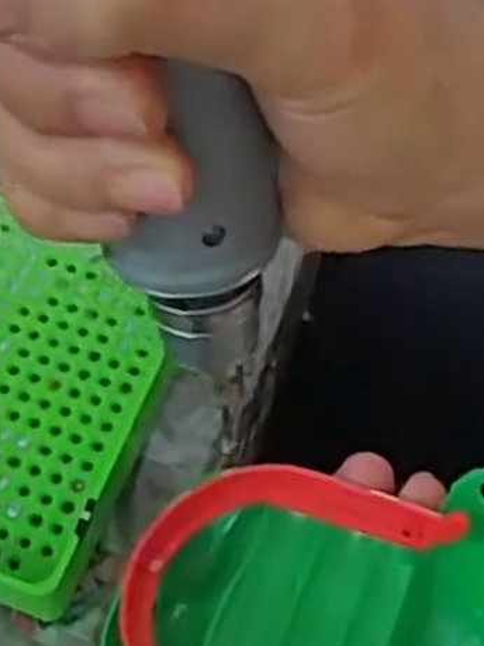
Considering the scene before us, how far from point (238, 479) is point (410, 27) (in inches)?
6.05

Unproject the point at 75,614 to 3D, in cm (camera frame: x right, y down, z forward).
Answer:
(-4.8, 8.3, 30.2)

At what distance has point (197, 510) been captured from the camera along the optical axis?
0.284 metres

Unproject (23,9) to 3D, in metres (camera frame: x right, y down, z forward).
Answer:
(-0.030, -0.044, 0.145)

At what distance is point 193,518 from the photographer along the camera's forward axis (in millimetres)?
283

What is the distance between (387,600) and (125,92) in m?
0.179

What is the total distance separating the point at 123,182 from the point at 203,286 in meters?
0.032

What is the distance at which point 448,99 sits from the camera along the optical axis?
172 mm

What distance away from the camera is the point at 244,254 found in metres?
0.193

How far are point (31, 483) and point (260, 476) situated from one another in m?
0.072

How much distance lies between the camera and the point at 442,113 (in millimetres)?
173

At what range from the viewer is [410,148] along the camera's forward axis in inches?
6.80

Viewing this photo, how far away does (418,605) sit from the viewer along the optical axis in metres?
0.284

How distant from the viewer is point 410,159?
0.176 m

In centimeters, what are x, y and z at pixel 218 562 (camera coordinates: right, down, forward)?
(-0.7, 6.8, 29.9)

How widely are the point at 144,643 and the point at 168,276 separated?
0.113 metres

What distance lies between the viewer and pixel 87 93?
15.8cm
